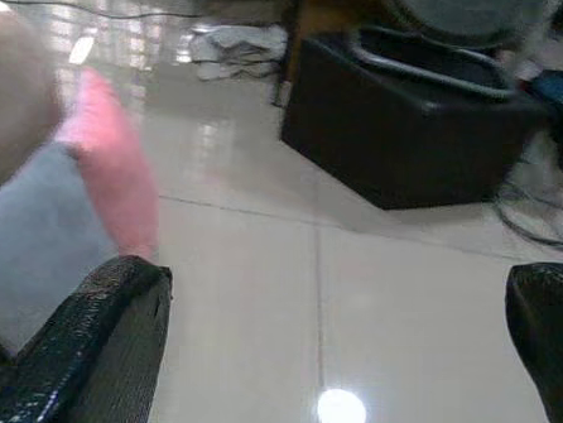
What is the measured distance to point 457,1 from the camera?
3.716 feet

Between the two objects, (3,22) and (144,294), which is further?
(3,22)

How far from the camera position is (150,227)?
3.059ft

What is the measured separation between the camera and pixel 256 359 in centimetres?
94.6

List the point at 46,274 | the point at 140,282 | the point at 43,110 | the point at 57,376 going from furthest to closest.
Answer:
the point at 43,110, the point at 46,274, the point at 140,282, the point at 57,376

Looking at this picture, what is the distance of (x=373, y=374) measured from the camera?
3.183 feet

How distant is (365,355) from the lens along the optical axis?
99.8 cm

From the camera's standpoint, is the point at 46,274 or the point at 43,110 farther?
the point at 43,110

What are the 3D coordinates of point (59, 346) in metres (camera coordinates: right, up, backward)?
(-0.028, -0.017, -0.065)

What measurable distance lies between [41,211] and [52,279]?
0.284 feet

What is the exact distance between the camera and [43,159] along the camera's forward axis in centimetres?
71.6

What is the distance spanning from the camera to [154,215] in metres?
0.952

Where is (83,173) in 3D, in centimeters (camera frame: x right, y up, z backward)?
(-28.1, 5.2, -74.9)

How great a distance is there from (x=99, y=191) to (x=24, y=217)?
154 mm

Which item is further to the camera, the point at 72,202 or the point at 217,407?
the point at 217,407

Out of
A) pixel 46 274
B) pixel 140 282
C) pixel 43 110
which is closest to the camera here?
pixel 140 282

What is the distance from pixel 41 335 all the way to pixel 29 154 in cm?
75.7

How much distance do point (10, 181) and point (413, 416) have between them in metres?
0.762

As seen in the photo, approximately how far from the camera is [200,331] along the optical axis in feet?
3.164

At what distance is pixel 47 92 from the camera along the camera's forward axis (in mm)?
828

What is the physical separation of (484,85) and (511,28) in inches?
5.33

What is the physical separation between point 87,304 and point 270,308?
3.207ft

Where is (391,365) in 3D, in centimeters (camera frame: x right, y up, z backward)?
(21.6, -30.4, -99.3)
